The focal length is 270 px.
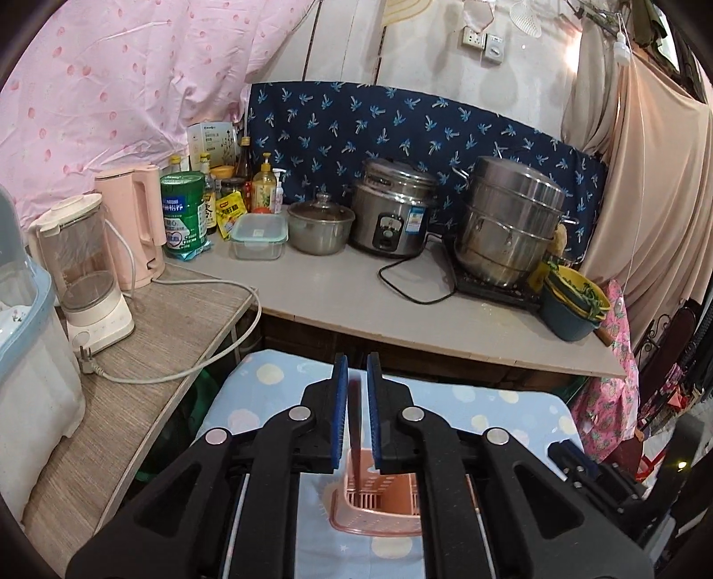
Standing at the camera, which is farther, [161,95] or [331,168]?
[331,168]

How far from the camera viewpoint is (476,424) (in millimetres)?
396

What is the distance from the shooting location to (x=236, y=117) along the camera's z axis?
33.16 inches

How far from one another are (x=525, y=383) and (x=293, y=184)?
1.10 m

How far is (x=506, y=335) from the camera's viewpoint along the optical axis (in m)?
0.58

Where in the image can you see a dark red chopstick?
(355,414)

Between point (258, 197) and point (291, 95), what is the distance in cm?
42.1

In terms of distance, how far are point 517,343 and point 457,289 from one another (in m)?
0.21

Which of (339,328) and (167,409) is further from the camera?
(339,328)

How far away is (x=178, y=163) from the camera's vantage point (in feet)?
2.02

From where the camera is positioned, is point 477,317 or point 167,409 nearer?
point 167,409

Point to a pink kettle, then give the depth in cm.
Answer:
[134, 223], 37.6 cm

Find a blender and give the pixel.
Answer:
(85, 276)

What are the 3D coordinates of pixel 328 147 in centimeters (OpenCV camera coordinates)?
(-10.6, -51.8, 90.9)

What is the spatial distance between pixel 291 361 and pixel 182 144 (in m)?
0.75

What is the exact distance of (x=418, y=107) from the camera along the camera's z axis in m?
0.77

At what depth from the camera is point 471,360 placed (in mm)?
579

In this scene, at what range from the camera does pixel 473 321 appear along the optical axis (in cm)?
60.6

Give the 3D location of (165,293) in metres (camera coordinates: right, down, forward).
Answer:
(-0.378, 0.010, 0.444)

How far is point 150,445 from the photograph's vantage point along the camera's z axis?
0.22m
